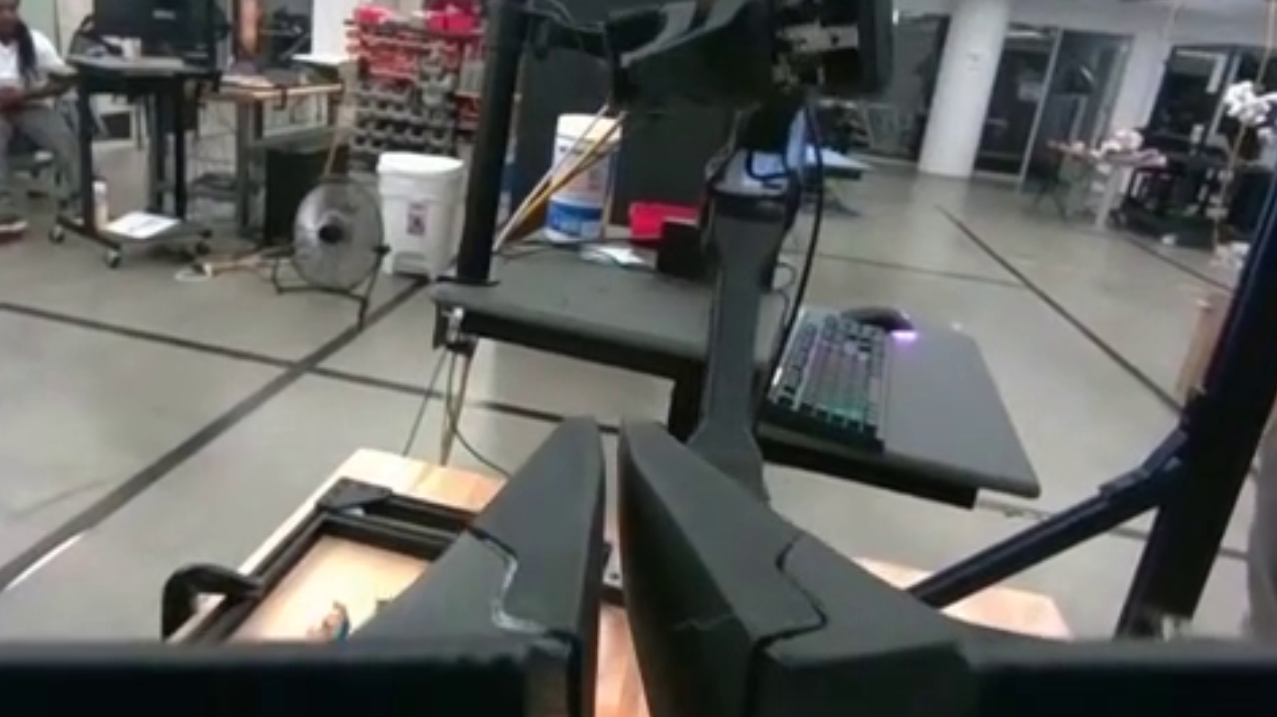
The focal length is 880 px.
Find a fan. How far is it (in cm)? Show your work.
Position in the image: (339, 250)
Opposite edges: (320, 291), (359, 184)
Apparent size = √((359 − 320)² + (291 − 184)²) = 114 px
Real size ≈ 53.6 cm
Depth = focal length × real size / apparent size = 880 × 53.6 / 114 = 413.8 cm
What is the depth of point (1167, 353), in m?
3.89
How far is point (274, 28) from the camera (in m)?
5.15
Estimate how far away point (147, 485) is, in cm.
250.5
